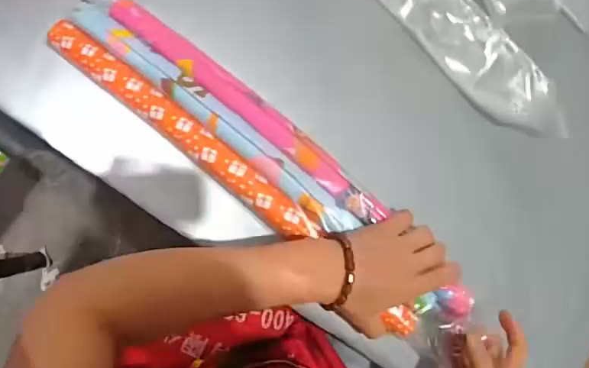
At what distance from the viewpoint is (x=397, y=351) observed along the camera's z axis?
0.44 meters

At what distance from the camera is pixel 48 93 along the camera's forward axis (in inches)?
51.08

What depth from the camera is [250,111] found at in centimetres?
43.3

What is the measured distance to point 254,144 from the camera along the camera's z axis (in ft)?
1.40

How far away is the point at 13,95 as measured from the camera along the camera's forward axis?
1.40 m

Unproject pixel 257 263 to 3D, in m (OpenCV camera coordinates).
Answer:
(-0.027, 0.059, 0.348)

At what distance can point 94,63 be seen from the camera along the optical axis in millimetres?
432

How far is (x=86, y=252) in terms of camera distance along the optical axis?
0.94m

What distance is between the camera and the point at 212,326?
19.70 inches

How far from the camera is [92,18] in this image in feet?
1.45

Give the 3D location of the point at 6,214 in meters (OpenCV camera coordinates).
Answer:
(-0.660, 0.058, 0.940)

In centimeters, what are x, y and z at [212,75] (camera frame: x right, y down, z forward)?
(-7.5, -10.5, 43.9)
